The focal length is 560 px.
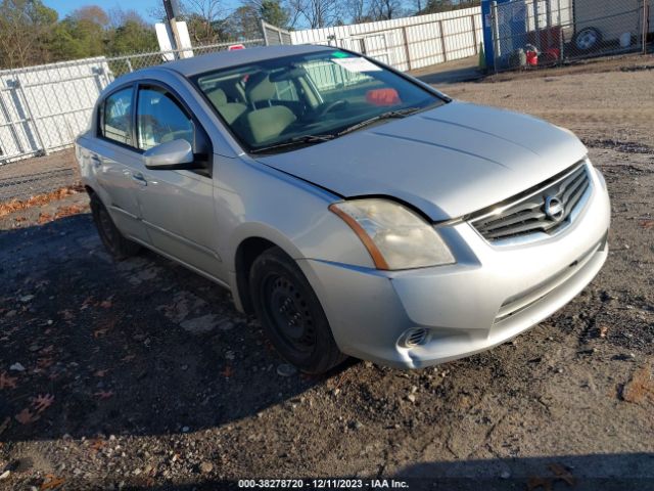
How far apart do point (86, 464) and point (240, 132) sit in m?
1.95

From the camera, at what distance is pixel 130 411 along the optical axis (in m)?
3.10

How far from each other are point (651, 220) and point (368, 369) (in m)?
2.65

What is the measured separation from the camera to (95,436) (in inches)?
116

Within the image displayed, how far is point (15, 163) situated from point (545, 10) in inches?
650

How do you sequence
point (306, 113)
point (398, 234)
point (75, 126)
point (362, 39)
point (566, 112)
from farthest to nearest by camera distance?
1. point (362, 39)
2. point (75, 126)
3. point (566, 112)
4. point (306, 113)
5. point (398, 234)

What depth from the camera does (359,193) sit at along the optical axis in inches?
100

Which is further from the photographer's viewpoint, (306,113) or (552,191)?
(306,113)

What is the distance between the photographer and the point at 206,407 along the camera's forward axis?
9.93 feet

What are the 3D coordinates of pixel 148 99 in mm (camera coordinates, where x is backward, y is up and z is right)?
(-4074, 1065, -1304)

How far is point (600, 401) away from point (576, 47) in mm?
18278

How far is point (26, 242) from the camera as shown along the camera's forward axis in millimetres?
6906

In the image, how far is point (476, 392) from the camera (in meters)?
2.73

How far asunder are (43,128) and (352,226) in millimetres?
16461

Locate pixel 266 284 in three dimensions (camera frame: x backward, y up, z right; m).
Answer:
(-3.09, -0.22, -0.34)

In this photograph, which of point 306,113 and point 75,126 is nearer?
point 306,113

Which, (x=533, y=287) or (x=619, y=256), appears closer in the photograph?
(x=533, y=287)

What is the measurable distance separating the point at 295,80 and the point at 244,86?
1.33 ft

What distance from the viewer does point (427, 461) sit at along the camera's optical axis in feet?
7.81

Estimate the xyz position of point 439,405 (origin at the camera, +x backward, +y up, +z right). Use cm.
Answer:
(-269, -77, 55)

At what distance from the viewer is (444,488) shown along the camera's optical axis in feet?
7.32

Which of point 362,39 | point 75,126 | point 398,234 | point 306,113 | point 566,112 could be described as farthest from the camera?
point 362,39

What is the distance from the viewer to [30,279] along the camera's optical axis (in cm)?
554
